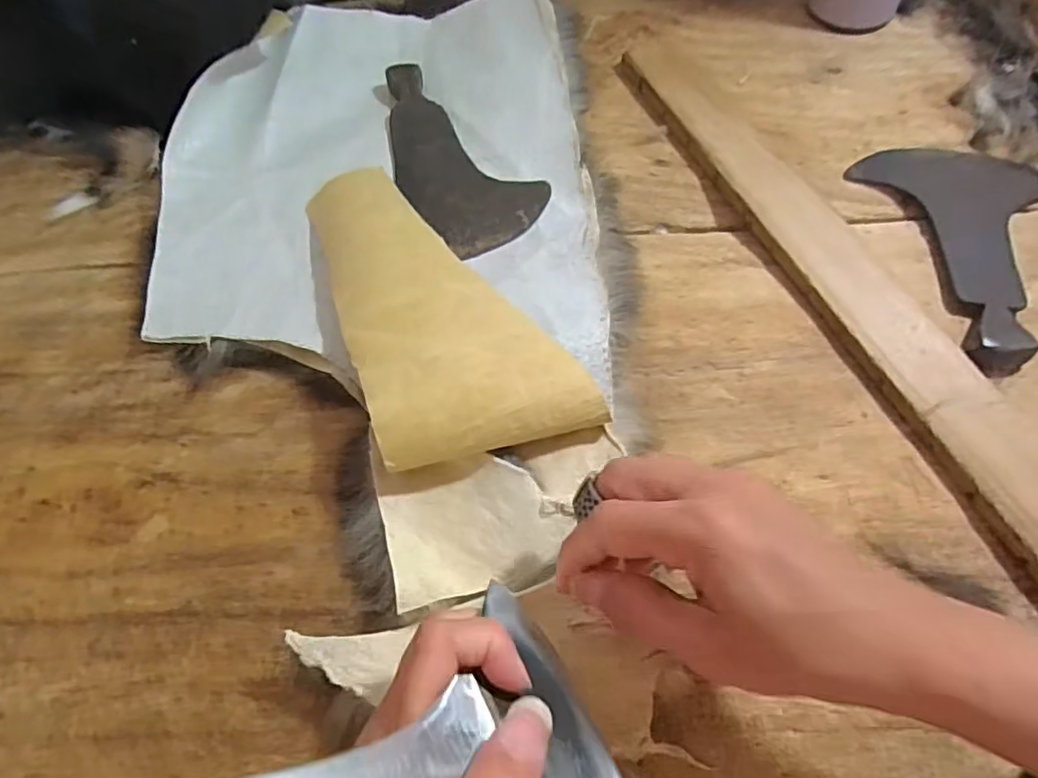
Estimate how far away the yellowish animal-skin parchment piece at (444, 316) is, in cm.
34.3
